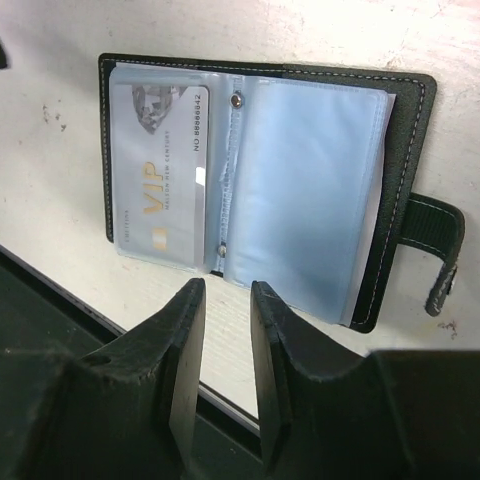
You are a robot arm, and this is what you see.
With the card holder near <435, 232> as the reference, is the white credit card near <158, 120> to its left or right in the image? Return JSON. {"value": "left"}
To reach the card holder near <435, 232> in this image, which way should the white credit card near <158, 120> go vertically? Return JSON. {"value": "down"}
